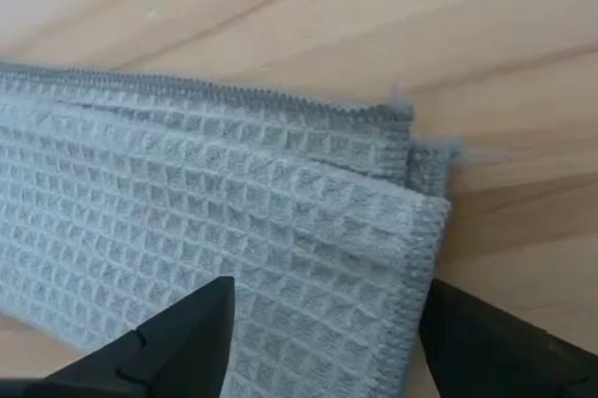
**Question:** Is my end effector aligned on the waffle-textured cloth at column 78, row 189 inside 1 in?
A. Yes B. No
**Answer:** B

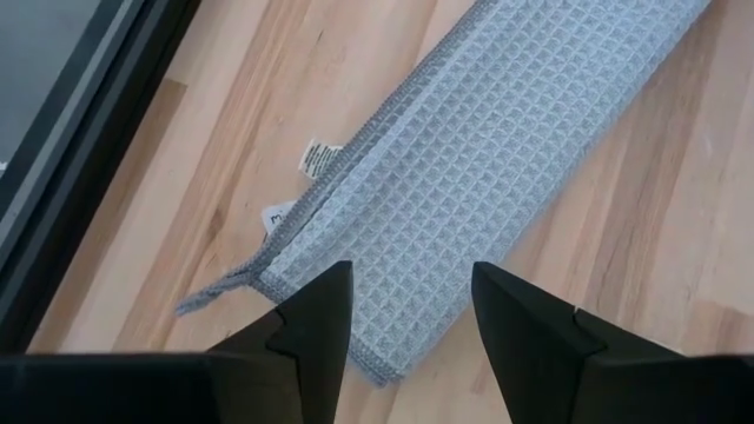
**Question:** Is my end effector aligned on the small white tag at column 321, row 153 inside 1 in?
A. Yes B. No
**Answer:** B

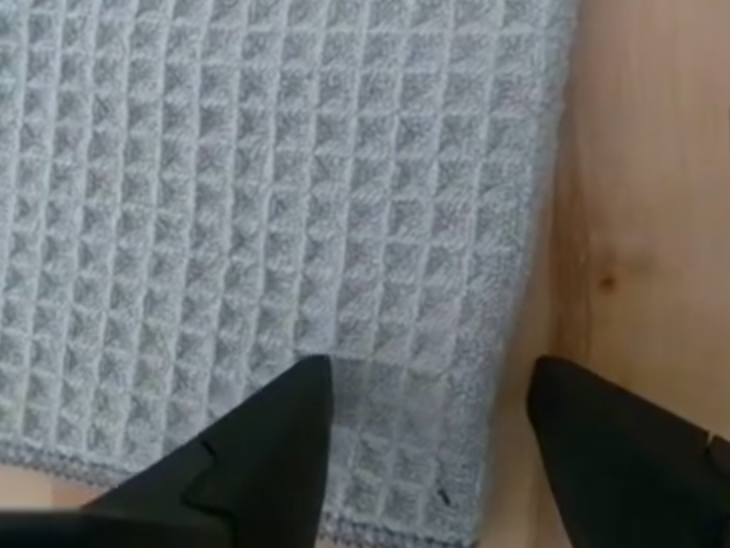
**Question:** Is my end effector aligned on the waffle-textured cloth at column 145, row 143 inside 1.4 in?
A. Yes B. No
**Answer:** B

